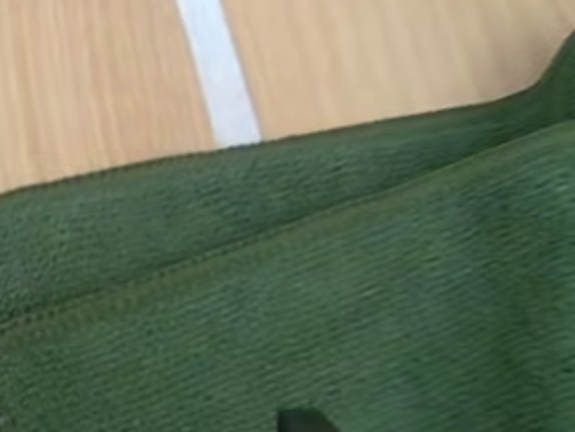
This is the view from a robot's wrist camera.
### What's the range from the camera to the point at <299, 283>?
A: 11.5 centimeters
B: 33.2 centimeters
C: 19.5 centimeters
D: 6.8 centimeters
C: 19.5 centimeters

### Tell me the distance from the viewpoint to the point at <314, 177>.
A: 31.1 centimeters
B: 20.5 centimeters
B: 20.5 centimeters

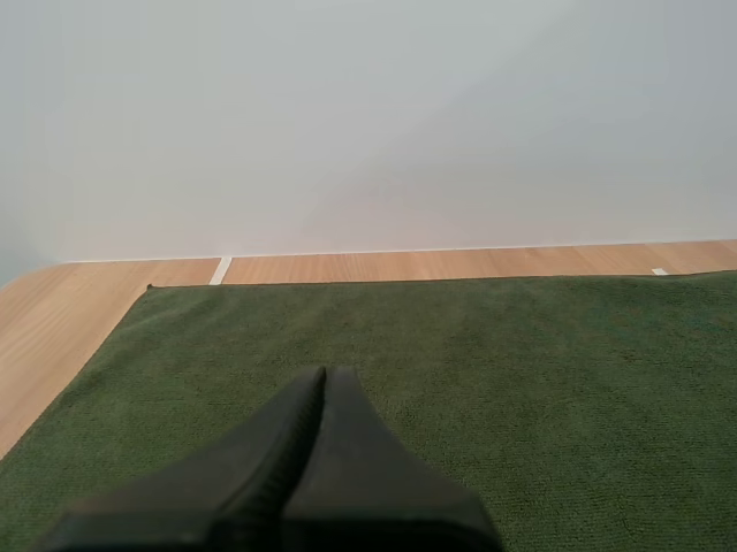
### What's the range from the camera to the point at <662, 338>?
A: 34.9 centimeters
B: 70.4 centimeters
A: 34.9 centimeters

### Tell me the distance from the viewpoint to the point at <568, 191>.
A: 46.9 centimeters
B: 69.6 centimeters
A: 46.9 centimeters

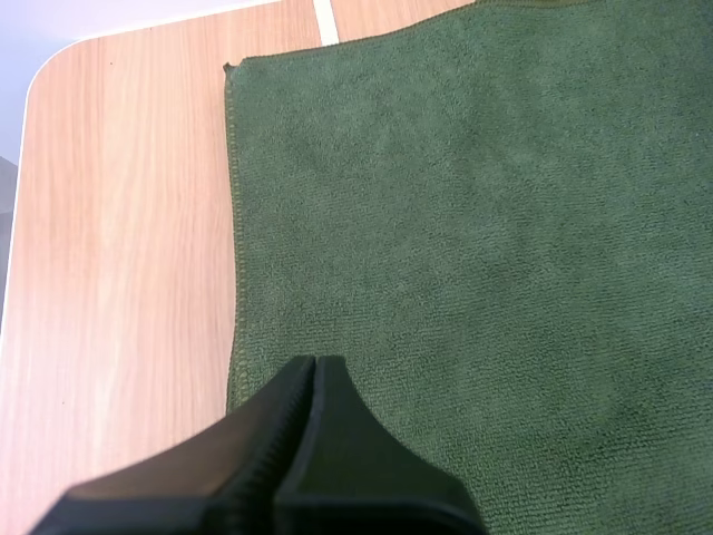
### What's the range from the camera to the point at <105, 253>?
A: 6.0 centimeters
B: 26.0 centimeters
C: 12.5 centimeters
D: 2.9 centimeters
B: 26.0 centimeters

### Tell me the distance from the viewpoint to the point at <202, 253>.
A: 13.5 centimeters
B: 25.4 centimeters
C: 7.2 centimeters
B: 25.4 centimeters

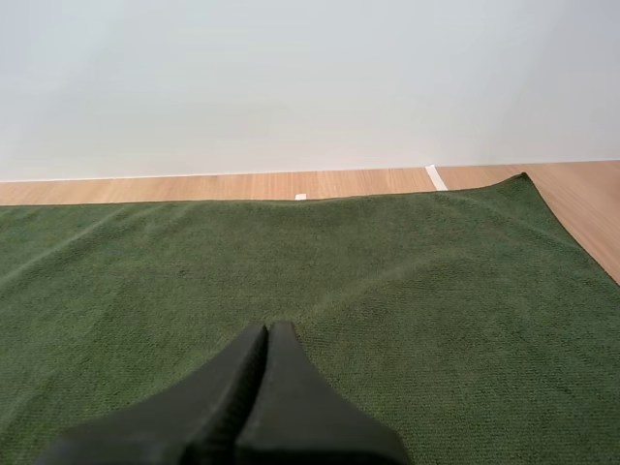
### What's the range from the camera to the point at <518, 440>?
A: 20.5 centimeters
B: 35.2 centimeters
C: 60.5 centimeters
A: 20.5 centimeters

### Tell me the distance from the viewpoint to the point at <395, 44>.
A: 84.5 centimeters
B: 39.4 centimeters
B: 39.4 centimeters

